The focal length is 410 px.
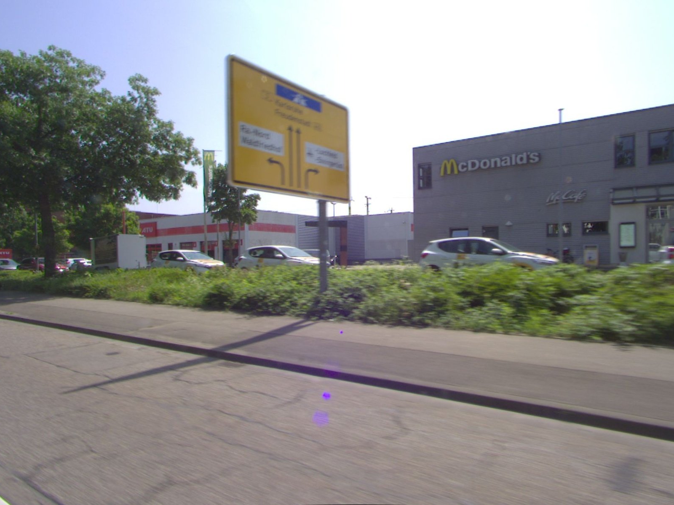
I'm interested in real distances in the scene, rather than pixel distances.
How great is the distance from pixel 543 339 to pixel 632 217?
18.4 metres

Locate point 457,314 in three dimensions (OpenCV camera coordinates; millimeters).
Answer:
(2328, 1164, 7894)

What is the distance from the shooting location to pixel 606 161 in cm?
2123

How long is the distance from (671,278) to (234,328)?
28.1 feet

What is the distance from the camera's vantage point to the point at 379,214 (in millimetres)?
58863

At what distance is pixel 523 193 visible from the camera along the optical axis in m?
23.6

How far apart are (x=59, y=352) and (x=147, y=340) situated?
1386mm

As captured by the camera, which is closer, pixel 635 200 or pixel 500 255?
pixel 500 255

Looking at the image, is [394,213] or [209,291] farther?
[394,213]

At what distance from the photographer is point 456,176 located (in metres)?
25.9

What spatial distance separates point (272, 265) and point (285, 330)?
7.85 meters

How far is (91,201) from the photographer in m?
21.4

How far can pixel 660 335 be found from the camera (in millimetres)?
5970

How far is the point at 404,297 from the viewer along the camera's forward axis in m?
8.99

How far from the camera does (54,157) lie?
60.8ft

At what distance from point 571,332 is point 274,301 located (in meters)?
6.48

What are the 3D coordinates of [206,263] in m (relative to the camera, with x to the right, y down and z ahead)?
(-5.88, 0.46, 18.87)

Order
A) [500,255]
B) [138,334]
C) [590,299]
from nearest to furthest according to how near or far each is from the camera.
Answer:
1. [590,299]
2. [138,334]
3. [500,255]

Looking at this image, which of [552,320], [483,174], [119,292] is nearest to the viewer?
[552,320]

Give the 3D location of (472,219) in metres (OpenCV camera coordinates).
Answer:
(8.37, -1.97, 25.30)

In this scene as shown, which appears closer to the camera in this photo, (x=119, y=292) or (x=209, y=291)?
(x=209, y=291)

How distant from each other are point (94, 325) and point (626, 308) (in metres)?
10.9

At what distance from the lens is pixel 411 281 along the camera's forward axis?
10842mm
